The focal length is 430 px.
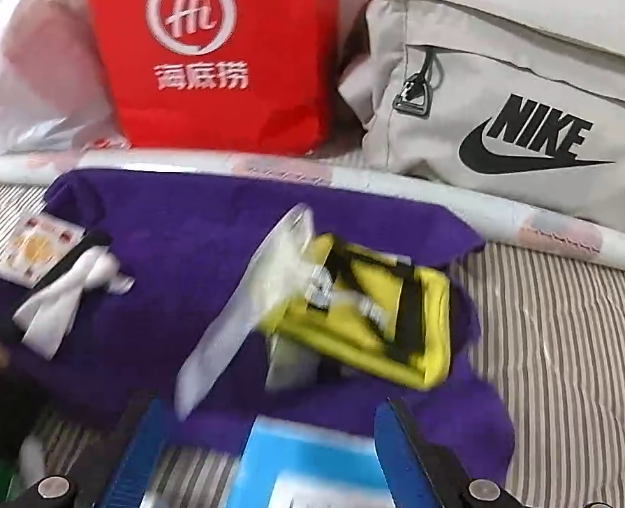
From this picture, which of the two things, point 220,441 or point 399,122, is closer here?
point 220,441

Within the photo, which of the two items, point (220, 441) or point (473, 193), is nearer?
point (220, 441)

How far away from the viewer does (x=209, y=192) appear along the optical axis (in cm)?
35.0

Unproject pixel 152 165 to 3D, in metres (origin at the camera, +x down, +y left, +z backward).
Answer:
(-0.081, 0.141, -0.362)

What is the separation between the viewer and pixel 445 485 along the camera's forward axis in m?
0.075

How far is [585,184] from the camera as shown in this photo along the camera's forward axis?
1.051ft

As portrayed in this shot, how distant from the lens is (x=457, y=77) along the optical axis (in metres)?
0.325

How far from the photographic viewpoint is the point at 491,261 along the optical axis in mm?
340

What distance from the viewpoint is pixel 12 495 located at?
157 mm

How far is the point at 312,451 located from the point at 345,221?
0.649 ft

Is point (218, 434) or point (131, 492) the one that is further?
point (218, 434)

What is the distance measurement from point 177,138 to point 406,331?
33.3 cm

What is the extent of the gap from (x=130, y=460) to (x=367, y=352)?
14.1 centimetres

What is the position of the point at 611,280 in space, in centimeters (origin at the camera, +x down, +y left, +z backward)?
(1.7, -28.2, -33.2)

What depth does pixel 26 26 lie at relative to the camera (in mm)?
320

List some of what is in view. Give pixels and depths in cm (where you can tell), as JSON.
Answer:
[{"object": "grey pouch", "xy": [519, 112], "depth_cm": 31.5}, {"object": "clear packet", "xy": [253, 300]}, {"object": "yellow pouch", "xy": [371, 322], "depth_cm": 21.4}]

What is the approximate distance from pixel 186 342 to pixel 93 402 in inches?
2.99

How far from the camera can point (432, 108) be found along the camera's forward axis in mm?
340
